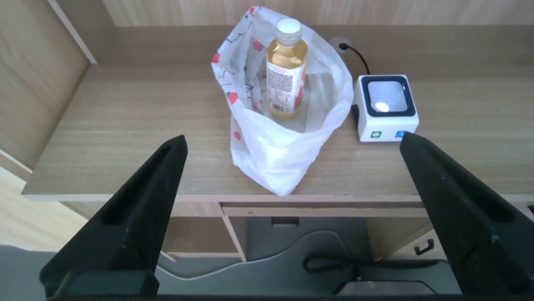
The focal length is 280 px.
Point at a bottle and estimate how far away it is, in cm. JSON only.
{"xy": [288, 47], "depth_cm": 41.8}
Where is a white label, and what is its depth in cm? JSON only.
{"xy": [284, 79], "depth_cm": 45.4}
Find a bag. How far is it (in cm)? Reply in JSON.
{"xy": [277, 143], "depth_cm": 37.5}
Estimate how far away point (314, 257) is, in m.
1.083
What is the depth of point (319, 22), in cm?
69.3
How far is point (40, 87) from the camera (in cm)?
51.4
